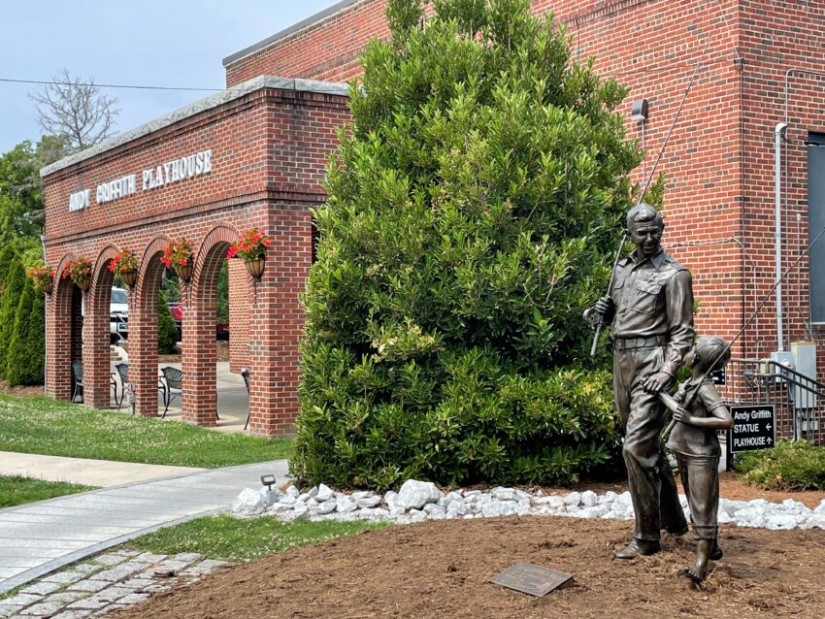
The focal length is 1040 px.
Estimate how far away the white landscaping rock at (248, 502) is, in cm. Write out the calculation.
Edge pixels: (232, 504), (266, 504)
Actual size ≈ 30.6 cm
Size in pixels = 266 - 232 = 34 px
Distance from the camera = focal length × actual size / size in pixels = 1040 × 30.6 / 34 = 936.0 cm
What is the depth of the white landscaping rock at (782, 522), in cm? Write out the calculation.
Edge pixels: (766, 526), (798, 525)
Actual size ≈ 23.9 cm
Size in pixels = √((798 - 766)² + (526 - 525)²) = 32 px
Distance from the camera = focal length × actual size / size in pixels = 1040 × 23.9 / 32 = 776.8 cm
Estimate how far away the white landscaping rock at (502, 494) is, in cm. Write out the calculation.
Edge pixels: (490, 493), (517, 493)
Actual size ≈ 23.4 cm
Size in pixels = 517 - 490 = 27 px
Distance from the camera = focal length × actual size / size in pixels = 1040 × 23.4 / 27 = 901.3 cm
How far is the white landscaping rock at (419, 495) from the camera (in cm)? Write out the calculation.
Edge pixels: (397, 495), (441, 495)
Actual size ≈ 37.6 cm
Size in pixels = 441 - 397 = 44 px
Distance from the camera = focal length × actual size / size in pixels = 1040 × 37.6 / 44 = 888.7 cm
